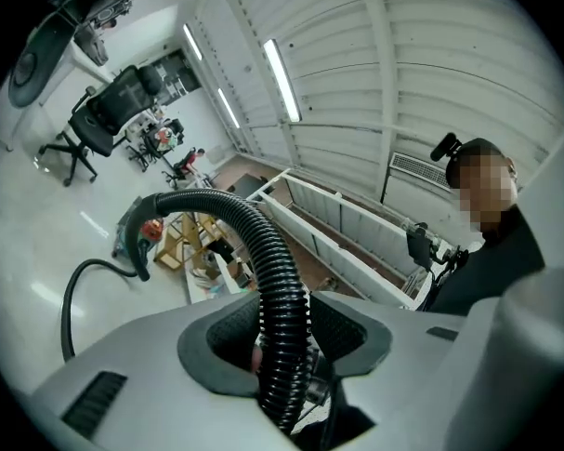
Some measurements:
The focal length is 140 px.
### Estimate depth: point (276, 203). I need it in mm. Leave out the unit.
1638

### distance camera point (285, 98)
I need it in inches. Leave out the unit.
63.7

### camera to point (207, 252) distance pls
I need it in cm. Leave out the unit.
161.6

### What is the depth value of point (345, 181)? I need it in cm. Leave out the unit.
255.2

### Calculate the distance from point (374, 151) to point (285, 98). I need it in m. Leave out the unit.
1.488

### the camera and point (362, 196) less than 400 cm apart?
Yes

